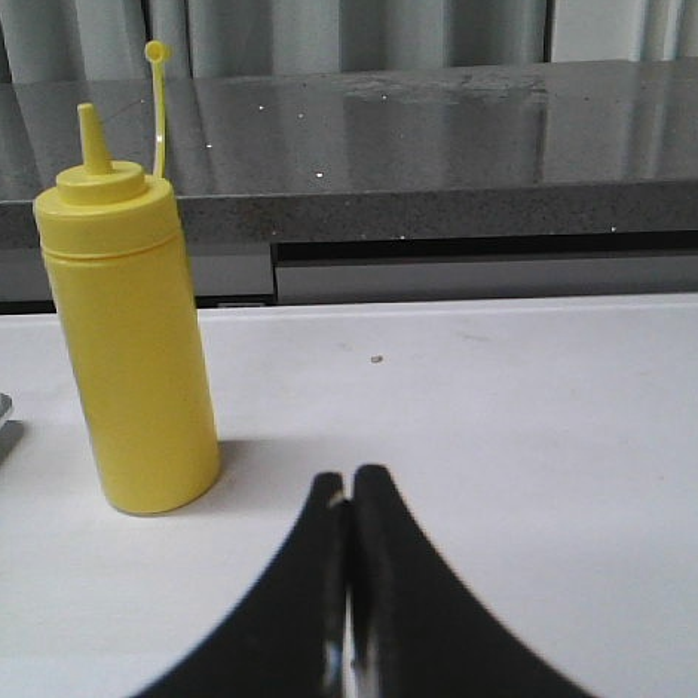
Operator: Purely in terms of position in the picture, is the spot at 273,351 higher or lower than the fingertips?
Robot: Higher.
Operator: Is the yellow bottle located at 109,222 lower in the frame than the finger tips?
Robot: No.
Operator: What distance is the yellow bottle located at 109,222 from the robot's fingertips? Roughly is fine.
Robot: Approximately 9 inches.
